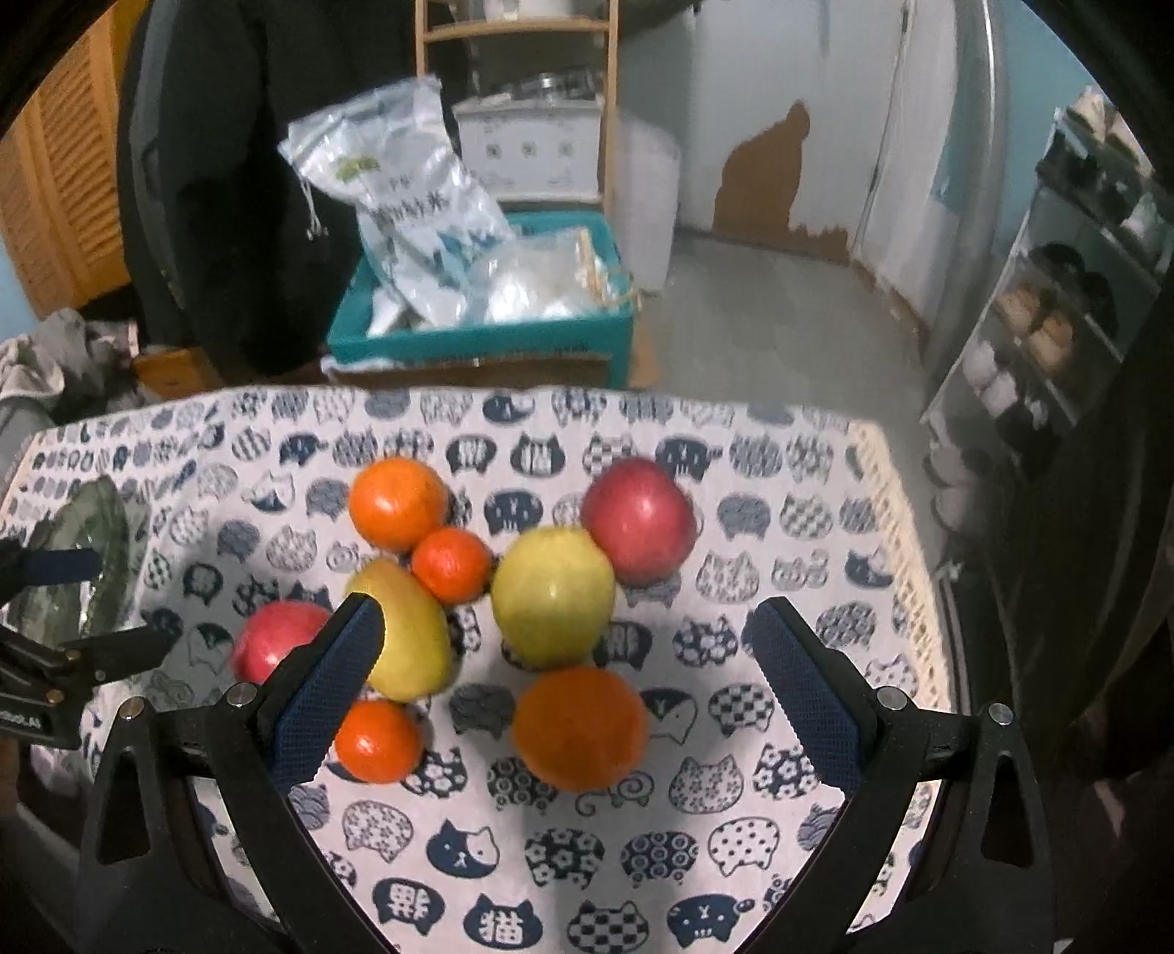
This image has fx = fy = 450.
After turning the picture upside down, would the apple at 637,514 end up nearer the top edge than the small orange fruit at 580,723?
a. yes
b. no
b. no
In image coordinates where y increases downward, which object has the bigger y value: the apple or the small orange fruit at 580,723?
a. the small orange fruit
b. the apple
a. the small orange fruit
